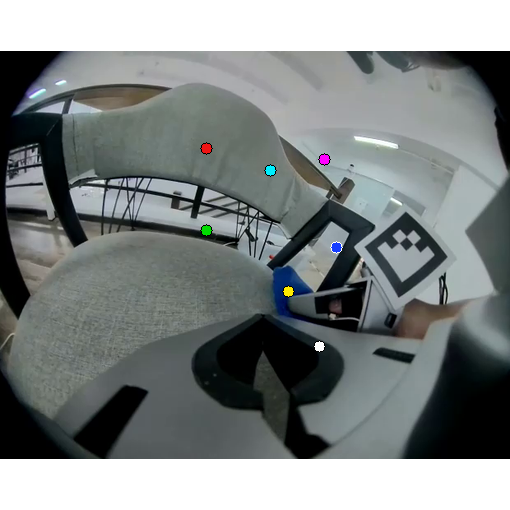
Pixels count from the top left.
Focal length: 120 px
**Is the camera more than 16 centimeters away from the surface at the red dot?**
yep

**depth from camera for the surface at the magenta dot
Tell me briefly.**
Approximately 319.2 centimeters.

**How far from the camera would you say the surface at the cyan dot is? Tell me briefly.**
Roughly 26.9 centimeters.

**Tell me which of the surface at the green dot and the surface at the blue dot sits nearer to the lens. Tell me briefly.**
Should be the surface at the green dot.

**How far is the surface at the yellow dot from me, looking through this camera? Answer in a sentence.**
It's 18.2 centimeters away.

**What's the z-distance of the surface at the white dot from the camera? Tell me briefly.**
Roughly 5.2 centimeters from the viewpoint.

